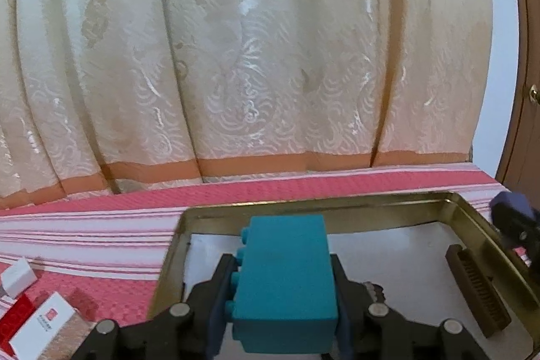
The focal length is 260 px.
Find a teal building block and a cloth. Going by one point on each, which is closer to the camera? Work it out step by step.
Teal building block: at (285, 304), depth ≈ 8.7 cm
Cloth: at (98, 251), depth ≈ 23.2 cm
Comparison: 8.7 < 23.2
Closer to the camera: teal building block
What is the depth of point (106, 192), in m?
0.332
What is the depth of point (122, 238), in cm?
25.4
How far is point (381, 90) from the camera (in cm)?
32.3
